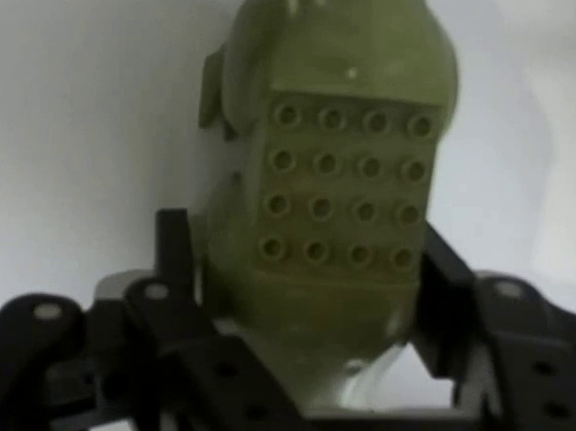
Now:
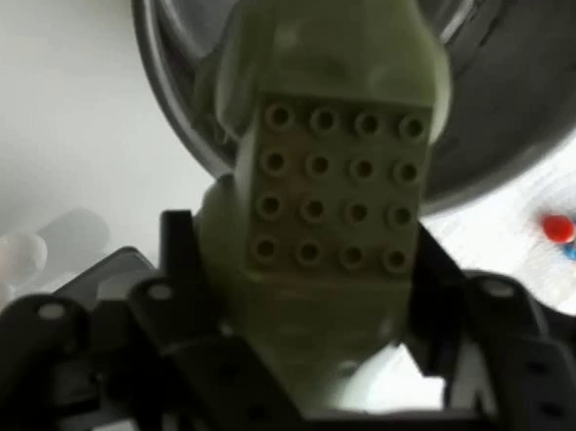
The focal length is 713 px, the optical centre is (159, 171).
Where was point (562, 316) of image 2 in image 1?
on the gripper
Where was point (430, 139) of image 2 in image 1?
moved
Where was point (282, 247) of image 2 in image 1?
moved
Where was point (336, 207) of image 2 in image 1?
moved
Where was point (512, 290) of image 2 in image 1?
on the gripper
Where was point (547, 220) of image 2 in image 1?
out of view
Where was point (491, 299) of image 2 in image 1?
on the gripper
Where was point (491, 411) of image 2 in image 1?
on the gripper
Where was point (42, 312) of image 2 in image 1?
on the gripper
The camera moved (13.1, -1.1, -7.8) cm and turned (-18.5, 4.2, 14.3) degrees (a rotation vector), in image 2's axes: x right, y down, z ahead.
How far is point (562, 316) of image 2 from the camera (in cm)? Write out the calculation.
In image 1: it moves with the camera, so can't triangulate
Depth by eye: about 12.6 cm
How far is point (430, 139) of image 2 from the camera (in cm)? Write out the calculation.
In image 1: it moved, so can't triangulate
Depth by eye: about 13.4 cm
